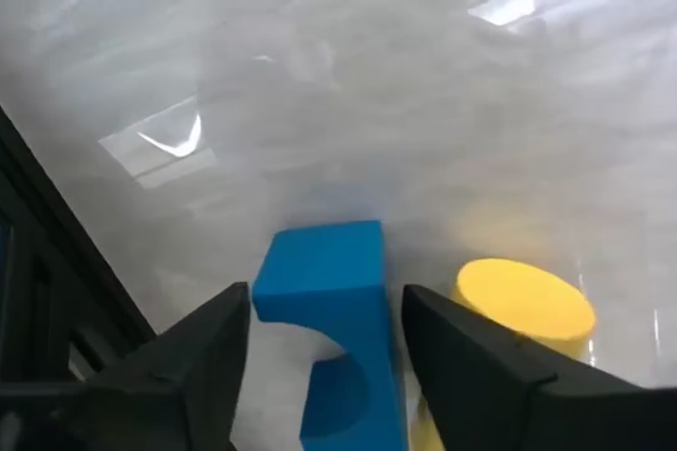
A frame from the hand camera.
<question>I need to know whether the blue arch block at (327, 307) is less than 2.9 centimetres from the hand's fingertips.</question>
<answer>Yes</answer>
